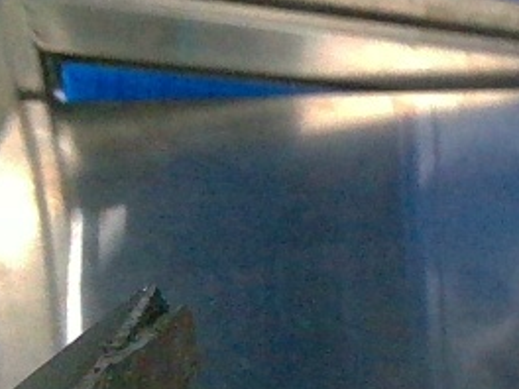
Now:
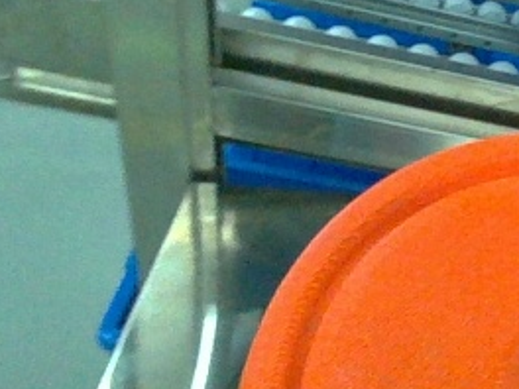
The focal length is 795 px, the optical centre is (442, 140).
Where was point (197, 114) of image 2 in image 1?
[14, 26]
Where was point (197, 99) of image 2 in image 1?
[12, 9]
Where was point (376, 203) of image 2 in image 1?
moved
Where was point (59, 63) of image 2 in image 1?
out of view
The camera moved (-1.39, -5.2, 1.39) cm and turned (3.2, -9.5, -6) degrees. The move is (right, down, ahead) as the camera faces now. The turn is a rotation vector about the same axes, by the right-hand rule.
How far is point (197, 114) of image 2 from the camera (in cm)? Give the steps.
Match in image 1: (14, 26)
Lens distortion: small
Corrected for the turn = (14, 26) rotated by (-3.2, 9.5, 6) degrees = (184, 43)
Shift in y = 43 - 114 = -71 px
Pixels from centre = 43 - 140 = -97 px
Depth = (focal length * move down - pixels from centre * move ahead) / shift = (795 * (-5.2) - (-97) * 1.39) / (-71) = (-4134 - (-134.83)) / (-71) = -3999.17 / (-71) = 56.3 cm
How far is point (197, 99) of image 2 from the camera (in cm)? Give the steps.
Match in image 1: (12, 9)
Lens distortion: small
Corrected for the turn = (12, 9) rotated by (-3.2, 9.5, 6) degrees = (184, 28)
Shift in y = 28 - 99 = -71 px
Pixels from centre = 28 - 140 = -112 px
Depth = (focal length * move down - pixels from centre * move ahead) / shift = (795 * (-5.2) - (-112) * 1.39) / (-71) = (-4134 - (-155.68)) / (-71) = -3978.32 / (-71) = 56.0 cm
